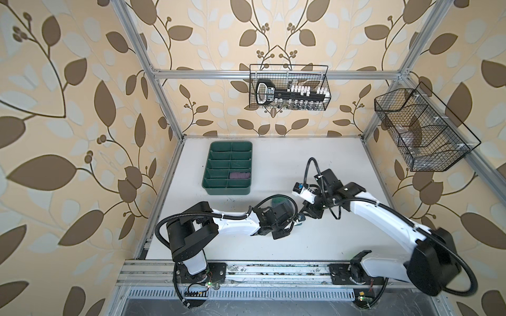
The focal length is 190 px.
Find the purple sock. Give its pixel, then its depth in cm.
(234, 175), 98.2 cm
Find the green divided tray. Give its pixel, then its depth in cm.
(228, 157), 104.8 cm
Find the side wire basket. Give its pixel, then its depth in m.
(430, 138), 0.737 m
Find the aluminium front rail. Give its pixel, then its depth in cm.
(133, 273), 76.6 cm
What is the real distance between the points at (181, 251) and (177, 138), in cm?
93.8
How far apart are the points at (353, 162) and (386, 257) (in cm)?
61.8
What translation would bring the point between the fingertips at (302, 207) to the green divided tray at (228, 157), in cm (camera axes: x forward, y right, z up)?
22.6, -34.8, 21.3
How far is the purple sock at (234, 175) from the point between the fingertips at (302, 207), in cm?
37.0
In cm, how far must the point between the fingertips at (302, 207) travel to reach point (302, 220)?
8.5
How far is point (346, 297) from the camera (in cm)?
70.8
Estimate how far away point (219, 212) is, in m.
0.508
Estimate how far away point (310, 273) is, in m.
0.760
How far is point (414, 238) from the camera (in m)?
0.432
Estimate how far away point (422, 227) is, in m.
0.444
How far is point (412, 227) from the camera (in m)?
0.448
